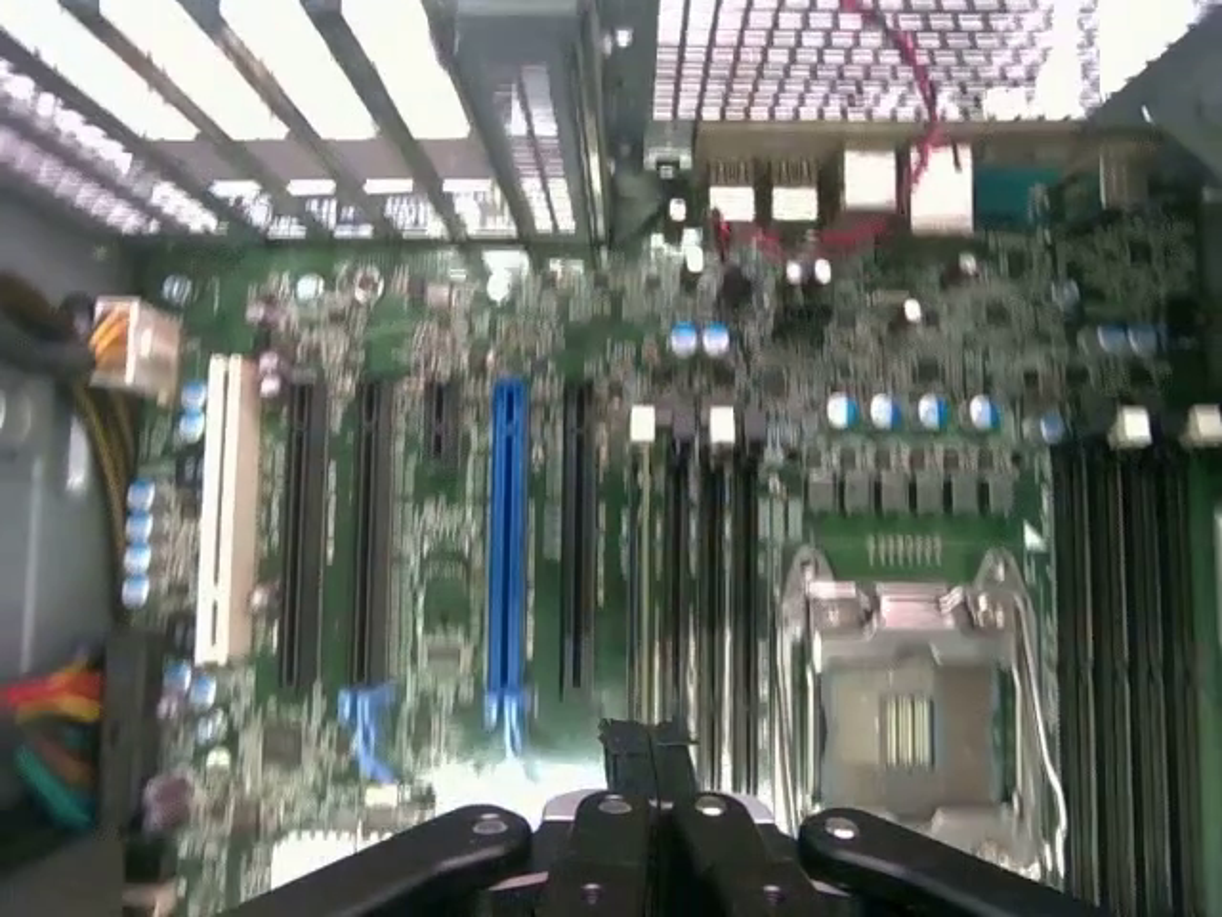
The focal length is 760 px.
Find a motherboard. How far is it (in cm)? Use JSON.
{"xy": [455, 520], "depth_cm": 22.5}
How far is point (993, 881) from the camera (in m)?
0.083
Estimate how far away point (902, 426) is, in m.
0.223
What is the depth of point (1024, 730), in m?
0.215
